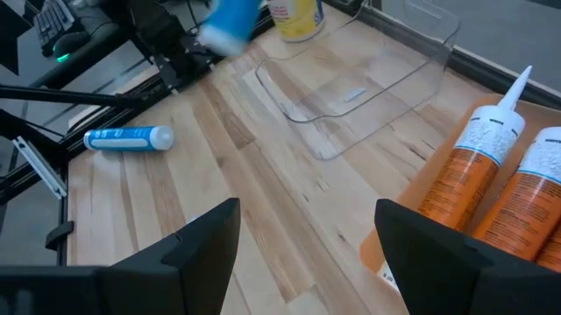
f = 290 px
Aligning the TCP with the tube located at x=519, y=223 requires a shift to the right.
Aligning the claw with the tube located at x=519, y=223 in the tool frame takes 15.5 cm right and 5.5 cm down.
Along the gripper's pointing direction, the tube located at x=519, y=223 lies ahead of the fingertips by 7.3 cm.
